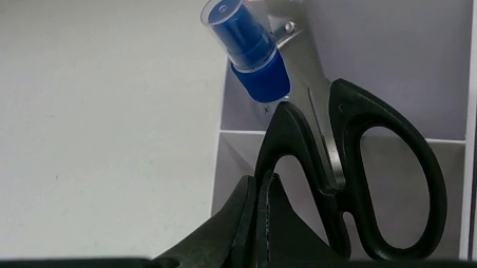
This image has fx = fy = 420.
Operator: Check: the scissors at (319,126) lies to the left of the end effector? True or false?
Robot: false
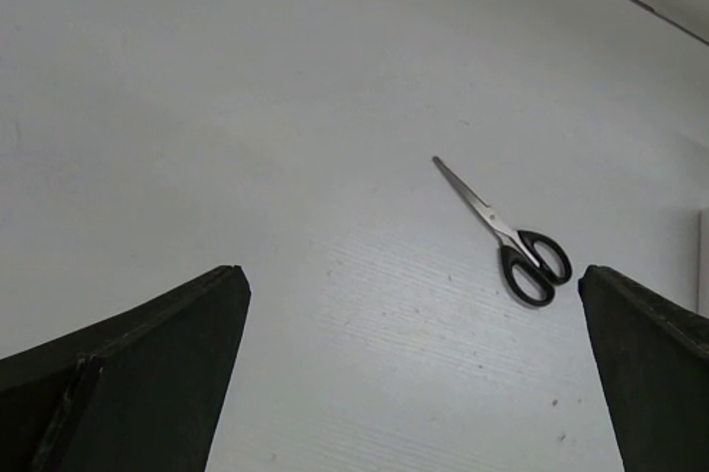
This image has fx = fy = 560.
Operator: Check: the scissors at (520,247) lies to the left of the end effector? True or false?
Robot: false
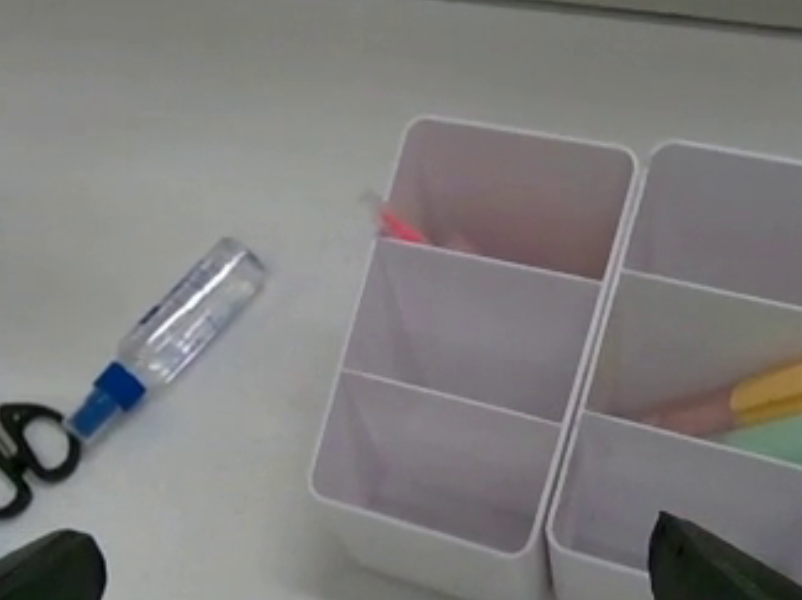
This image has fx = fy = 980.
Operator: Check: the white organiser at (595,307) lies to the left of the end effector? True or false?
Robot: false
